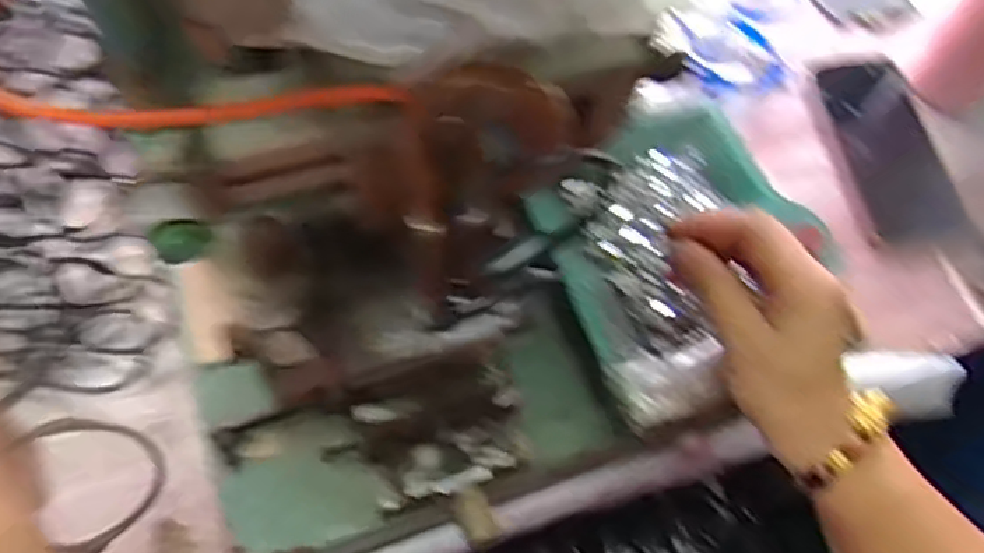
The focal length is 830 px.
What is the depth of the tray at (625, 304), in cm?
49.8
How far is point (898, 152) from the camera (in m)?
0.621
